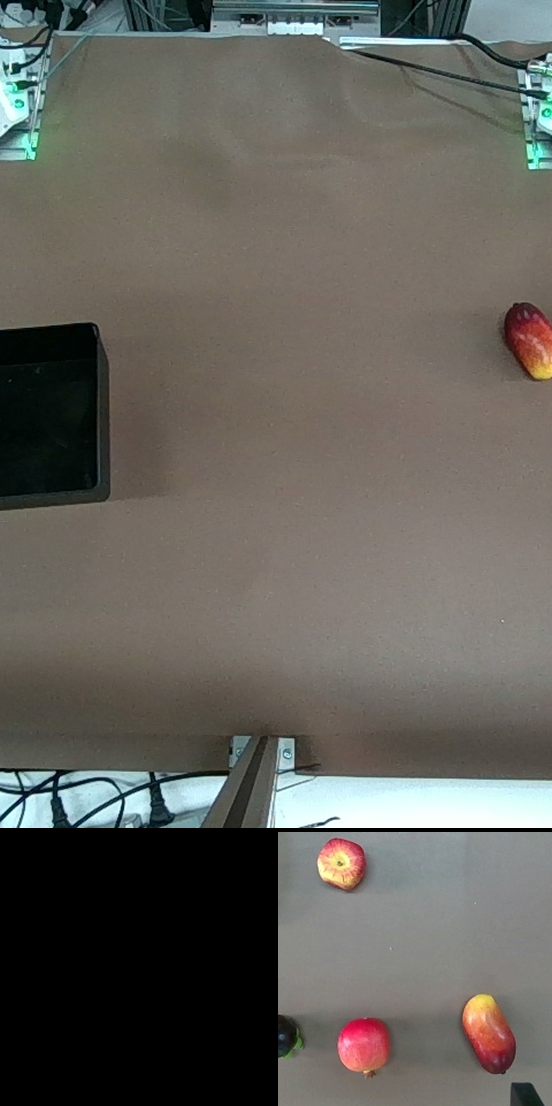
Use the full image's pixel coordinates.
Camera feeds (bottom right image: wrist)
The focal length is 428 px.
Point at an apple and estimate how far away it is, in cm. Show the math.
Pixel: (342, 865)
Edges: (320, 852), (364, 874)
Size in the image = sqrt((364 - 320)^2 + (874 - 852)^2) = 49 px
Actual size: about 6.7 cm
Depth = focal length * actual size / size in the image = 428 * 6.7 / 49 = 58.5 cm
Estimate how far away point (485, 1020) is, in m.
0.62
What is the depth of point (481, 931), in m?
0.66
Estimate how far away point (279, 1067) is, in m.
0.67
